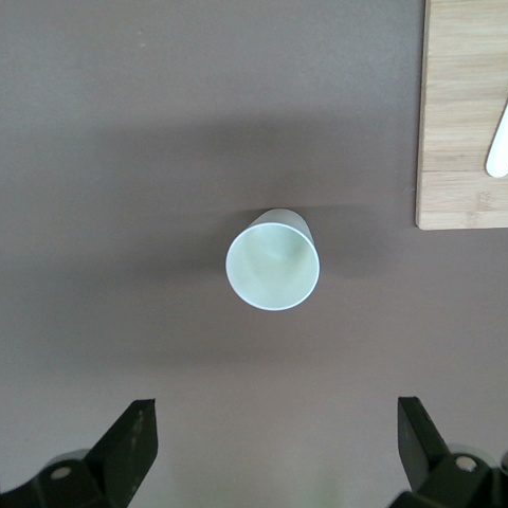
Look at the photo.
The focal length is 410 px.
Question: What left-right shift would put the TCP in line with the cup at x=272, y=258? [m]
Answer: Left 0.018 m

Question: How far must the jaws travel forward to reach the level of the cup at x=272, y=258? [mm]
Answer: Approximately 250 mm

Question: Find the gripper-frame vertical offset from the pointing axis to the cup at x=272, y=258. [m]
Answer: Up 0.028 m

